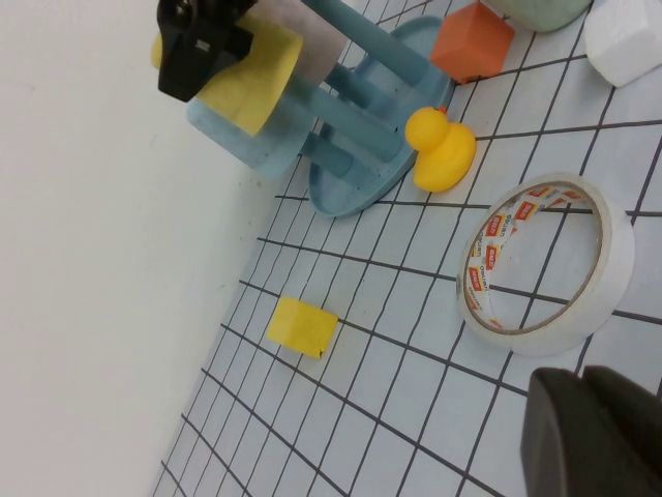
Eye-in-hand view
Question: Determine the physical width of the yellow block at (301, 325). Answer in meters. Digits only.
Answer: 0.048

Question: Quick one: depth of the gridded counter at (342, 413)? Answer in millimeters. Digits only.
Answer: 422

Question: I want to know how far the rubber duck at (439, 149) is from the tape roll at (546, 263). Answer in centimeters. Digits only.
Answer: 11.9

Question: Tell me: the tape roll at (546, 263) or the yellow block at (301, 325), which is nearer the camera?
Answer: tape roll

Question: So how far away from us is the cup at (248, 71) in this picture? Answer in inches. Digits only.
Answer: 16.0

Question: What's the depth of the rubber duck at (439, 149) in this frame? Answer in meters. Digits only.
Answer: 0.413

